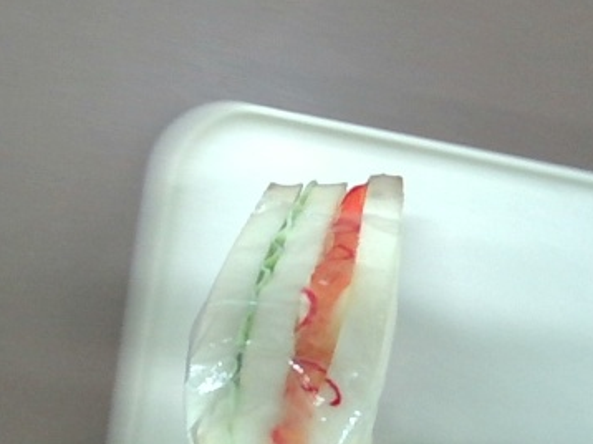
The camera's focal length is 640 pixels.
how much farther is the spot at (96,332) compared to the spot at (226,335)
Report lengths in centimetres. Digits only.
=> 13.2
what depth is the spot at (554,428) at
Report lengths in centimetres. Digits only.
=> 27.4
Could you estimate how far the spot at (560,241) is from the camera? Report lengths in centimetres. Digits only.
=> 27.2
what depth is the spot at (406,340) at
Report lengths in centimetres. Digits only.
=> 27.4
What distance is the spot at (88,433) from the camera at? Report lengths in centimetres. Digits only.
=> 28.0
